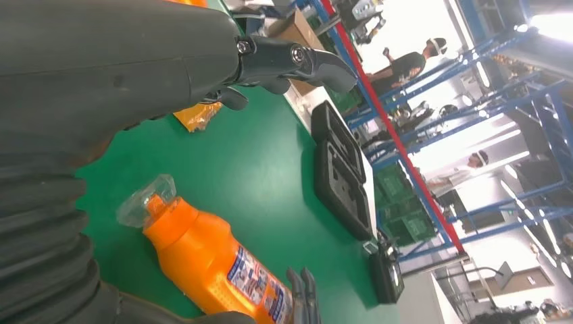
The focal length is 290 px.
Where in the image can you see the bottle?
(209, 262)

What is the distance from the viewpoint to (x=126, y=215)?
0.304 metres

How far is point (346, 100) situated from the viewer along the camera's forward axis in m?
2.899
